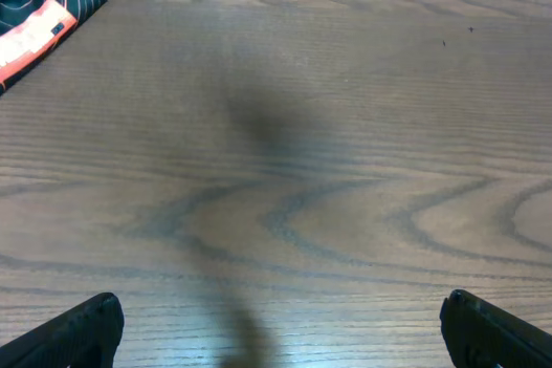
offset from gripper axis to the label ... left: 22.6 centimeters; up: 4.9 centimeters
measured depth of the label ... 27.5 centimeters
